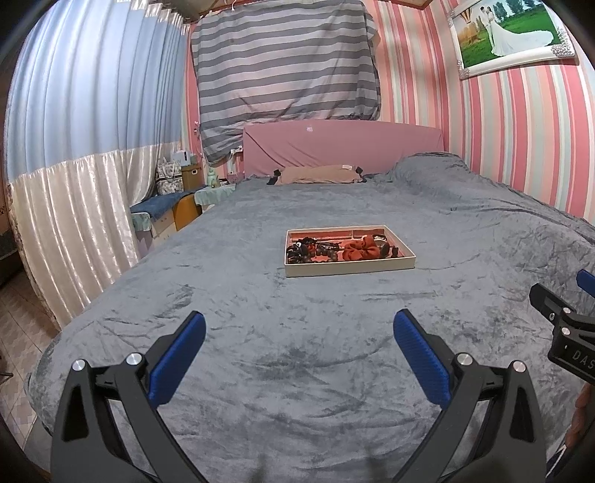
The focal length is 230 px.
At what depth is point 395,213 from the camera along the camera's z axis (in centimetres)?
96.7

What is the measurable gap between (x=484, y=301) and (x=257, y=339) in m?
0.486

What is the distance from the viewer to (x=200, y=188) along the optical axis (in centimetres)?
219.4

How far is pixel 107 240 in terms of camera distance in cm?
112.8

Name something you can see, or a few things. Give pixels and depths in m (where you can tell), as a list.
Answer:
- pink headboard (342, 147): 1.965 m
- shallow cream tray (350, 268): 0.535 m
- striped wall (521, 130)
- tan pillow (320, 175): 1.855 m
- red scrunchie (363, 250): 0.589 m
- grey plush blanket (260, 305): 0.445 m

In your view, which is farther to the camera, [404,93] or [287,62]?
[404,93]

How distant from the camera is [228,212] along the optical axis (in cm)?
108.7

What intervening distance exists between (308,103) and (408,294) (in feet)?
6.642

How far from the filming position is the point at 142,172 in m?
1.678

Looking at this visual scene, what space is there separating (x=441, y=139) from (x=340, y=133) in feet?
3.567

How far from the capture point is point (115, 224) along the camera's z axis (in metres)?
1.233

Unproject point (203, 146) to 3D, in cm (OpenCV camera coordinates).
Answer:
(-98.0, -100.5, 209.0)

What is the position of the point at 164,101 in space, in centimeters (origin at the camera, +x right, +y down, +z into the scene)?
(-134.0, -142.4, 168.6)

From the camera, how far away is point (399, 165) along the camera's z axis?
1.749m

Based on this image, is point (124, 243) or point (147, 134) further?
point (147, 134)

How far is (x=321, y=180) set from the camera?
70.12 inches

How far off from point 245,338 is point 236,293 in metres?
0.140

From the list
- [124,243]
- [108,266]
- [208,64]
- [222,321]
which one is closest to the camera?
[222,321]
